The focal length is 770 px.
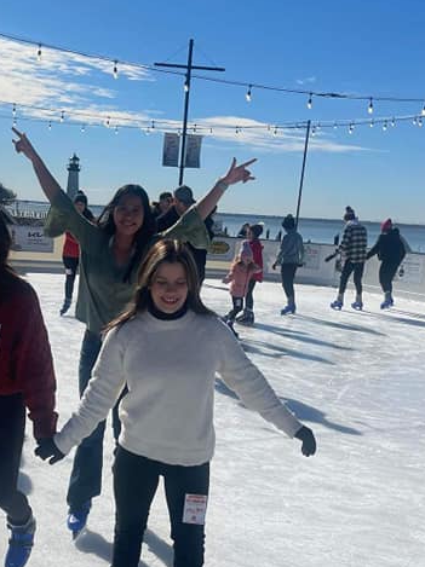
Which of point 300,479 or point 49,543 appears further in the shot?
point 300,479

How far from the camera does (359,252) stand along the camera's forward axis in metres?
14.1

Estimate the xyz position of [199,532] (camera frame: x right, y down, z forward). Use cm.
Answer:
(-4, 82, 244)

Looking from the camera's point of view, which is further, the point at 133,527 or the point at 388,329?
the point at 388,329

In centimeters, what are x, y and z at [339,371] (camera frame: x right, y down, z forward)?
(132, 94, 815)

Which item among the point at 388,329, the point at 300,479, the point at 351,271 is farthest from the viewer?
the point at 351,271

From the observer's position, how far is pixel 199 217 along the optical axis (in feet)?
12.1

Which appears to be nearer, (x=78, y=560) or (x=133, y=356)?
(x=133, y=356)

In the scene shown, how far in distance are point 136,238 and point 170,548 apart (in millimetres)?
1429

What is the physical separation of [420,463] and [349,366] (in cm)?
346

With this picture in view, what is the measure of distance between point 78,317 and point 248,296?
7.65 meters

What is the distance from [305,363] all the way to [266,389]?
6.04 metres

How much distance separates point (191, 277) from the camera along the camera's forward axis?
2.42m

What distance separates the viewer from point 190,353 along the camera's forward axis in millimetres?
2425

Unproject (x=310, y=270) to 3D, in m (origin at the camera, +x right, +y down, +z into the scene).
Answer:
(2.52, -0.30, 20.59)

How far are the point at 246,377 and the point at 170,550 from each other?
1.32 m

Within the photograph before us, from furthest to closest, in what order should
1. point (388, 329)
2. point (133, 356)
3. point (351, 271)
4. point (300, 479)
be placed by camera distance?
point (351, 271) → point (388, 329) → point (300, 479) → point (133, 356)

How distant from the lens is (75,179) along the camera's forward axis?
21193mm

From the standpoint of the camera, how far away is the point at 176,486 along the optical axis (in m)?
2.42

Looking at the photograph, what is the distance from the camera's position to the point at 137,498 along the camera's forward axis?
2451 mm

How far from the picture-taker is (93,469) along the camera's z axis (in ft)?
11.3

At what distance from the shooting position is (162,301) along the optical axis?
2417mm

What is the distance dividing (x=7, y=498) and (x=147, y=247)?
1247 millimetres
